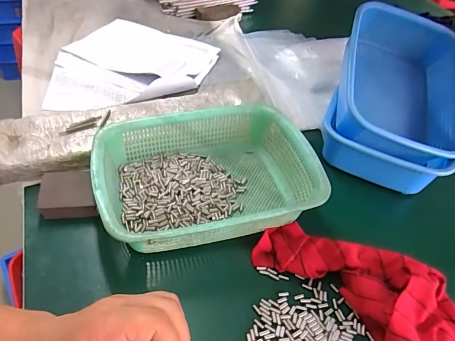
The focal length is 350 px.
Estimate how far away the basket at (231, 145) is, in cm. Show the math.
Endpoints: (94, 198), (320, 160)
True size ~ 32.6 cm
Apparent size = sqrt((320 - 94)**2 + (198 - 160)**2) = 229 px
Distance = focal length * true size / apparent size = 350 * 32.6 / 229 = 49.8 cm
